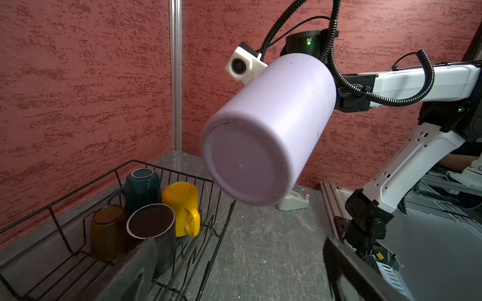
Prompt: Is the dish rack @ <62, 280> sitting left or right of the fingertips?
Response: From what I can see, left.

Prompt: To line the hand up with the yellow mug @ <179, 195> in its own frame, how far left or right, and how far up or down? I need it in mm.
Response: It's 127 millimetres left and 163 millimetres down in the gripper's frame.

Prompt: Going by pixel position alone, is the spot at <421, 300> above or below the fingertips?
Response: The spot at <421, 300> appears below the fingertips in the image.

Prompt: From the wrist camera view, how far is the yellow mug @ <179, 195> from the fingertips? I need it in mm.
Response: About 310 millimetres straight-line.

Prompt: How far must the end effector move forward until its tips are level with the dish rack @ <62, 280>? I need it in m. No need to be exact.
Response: 0.12 metres ahead.

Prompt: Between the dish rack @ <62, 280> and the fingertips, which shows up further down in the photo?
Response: The dish rack @ <62, 280> is further down in the photo.

